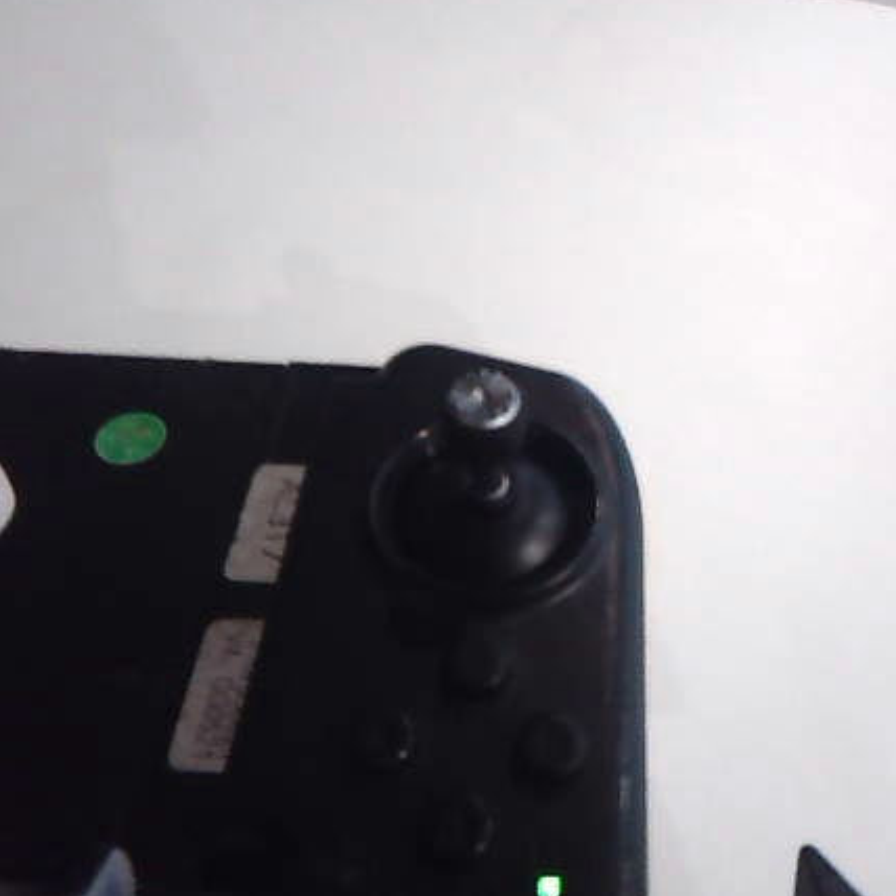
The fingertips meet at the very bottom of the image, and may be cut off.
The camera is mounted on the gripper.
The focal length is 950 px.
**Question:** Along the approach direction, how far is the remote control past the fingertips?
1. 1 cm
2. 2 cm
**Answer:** 2. 2 cm

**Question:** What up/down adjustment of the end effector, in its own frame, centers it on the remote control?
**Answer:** Up 1 cm

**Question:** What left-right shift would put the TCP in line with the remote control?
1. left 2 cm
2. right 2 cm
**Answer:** 1. left 2 cm

